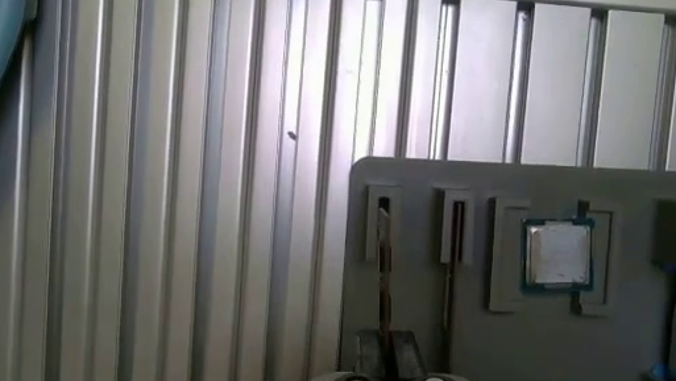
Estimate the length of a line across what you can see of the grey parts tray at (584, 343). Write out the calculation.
Physical size: about 17.1 cm
Edge pixels: (344, 276), (670, 297)
Size in pixels = sqrt((670 - 344)^2 + (297 - 276)^2) = 327 px
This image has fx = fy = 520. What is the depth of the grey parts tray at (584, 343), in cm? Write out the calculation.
Distance from the camera = focal length * physical size / size in pixels = 520 * 17.1 / 327 = 27.2 cm
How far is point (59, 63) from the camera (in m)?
0.273
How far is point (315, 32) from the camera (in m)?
0.272
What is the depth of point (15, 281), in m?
0.280
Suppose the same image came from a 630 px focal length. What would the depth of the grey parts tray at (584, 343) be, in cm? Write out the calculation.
Distance from the camera = focal length * physical size / size in pixels = 630 * 17.1 / 327 = 32.9 cm
